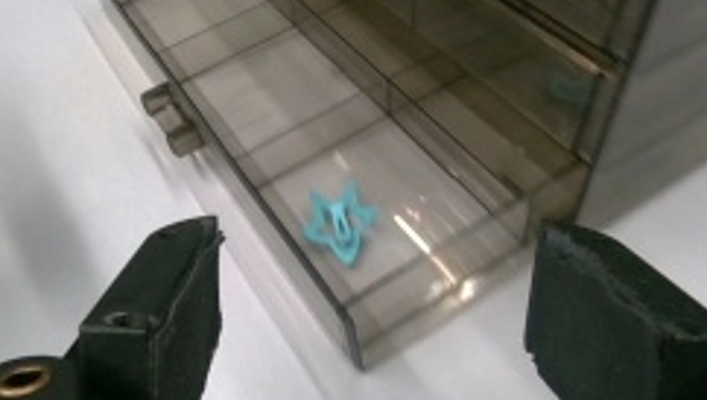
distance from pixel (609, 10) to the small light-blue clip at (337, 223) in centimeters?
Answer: 10.4 cm
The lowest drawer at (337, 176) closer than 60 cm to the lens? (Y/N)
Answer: Y
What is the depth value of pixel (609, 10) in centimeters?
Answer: 14.8 cm
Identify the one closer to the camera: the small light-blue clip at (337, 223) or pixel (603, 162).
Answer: Pixel (603, 162)
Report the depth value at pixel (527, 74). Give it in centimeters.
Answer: 18.0 cm
